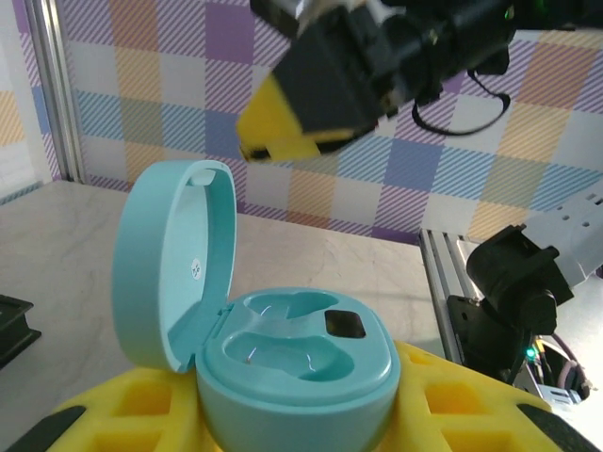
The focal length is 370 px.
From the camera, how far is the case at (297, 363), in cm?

7.1 cm

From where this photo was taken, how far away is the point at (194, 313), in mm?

90 mm

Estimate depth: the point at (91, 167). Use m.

0.792 m

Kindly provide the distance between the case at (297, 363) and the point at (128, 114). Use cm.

77.2 cm

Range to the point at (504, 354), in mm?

393 mm

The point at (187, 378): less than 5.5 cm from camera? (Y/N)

N

